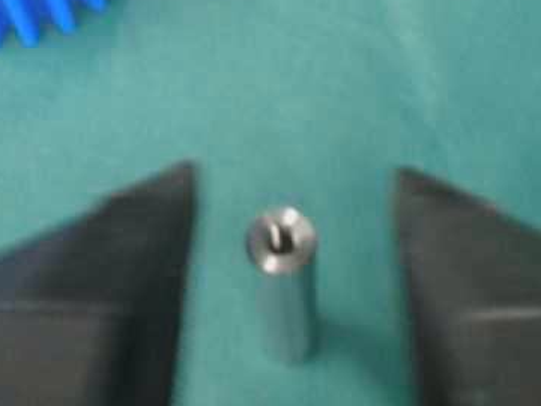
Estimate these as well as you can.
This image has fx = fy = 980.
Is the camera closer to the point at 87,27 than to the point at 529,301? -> No
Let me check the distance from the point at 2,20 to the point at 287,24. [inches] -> About 2.7 inches
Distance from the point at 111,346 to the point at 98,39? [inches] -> About 5.7 inches
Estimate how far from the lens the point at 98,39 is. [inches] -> About 9.3 inches
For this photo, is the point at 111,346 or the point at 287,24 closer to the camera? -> The point at 111,346
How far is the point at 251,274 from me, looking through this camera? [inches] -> About 8.2 inches
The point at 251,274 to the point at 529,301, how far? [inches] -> About 4.5 inches
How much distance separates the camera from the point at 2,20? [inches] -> About 9.2 inches
